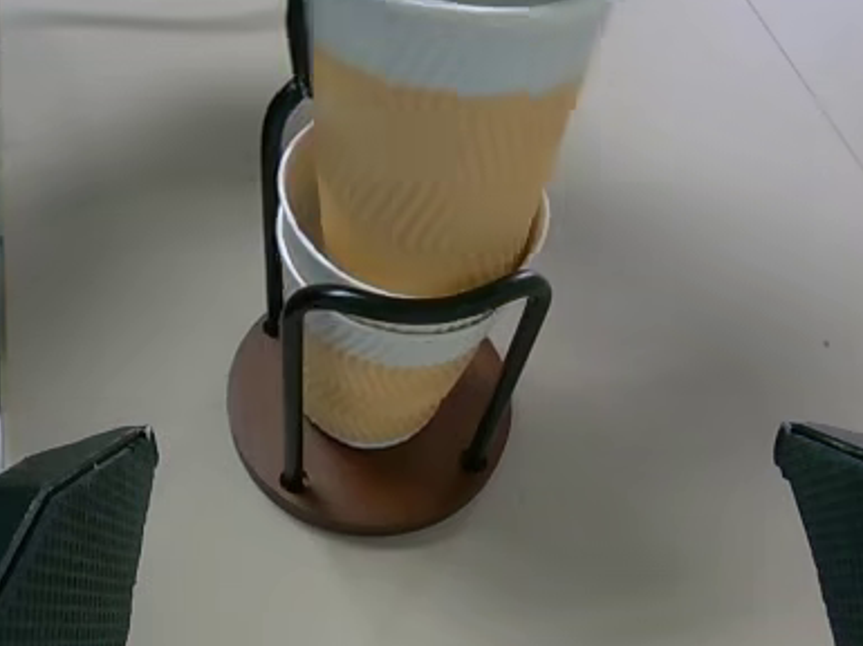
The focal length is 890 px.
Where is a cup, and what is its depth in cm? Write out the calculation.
Pixel: (442, 90)
Edges: (315, 106), (579, 89)
Span in pixels = √((579 - 315)² + (106 - 89)²) = 265 px
True span ≈ 5.8 cm
Distance from the camera = focal length × true span / span in pixels = 890 × 5.8 / 265 = 19.5 cm
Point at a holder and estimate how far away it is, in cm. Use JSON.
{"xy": [397, 490], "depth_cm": 31.3}
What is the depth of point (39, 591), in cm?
7.1
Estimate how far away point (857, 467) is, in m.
0.088
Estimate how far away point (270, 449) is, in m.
0.320
